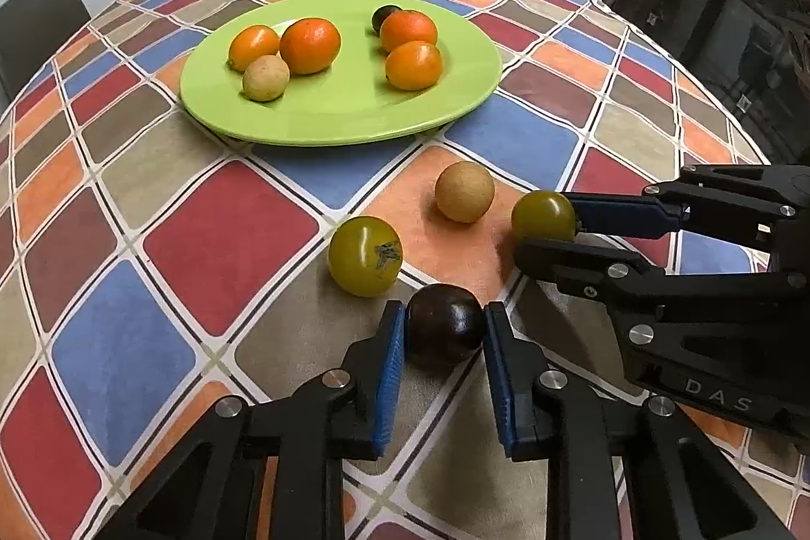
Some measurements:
> Would the tan round fruit at (464, 192) be narrow enough to fit between fingers spread 4cm apart?
Yes.
> Would you say the dark purple fruit at (445, 327) is closer to the viewer than the green plate at (342, 115), or farther from the viewer?
Closer.
> how far and which way, in camera directions (left/right, up/down, forward/back), is the green tomato at (364, 256) from the green plate at (342, 115)? Round it.
Right by 3cm, down by 7cm and back by 6cm.
> Which way must the tan round fruit at (464, 192) move to reach the green plate at (342, 115), left or right?
Left.
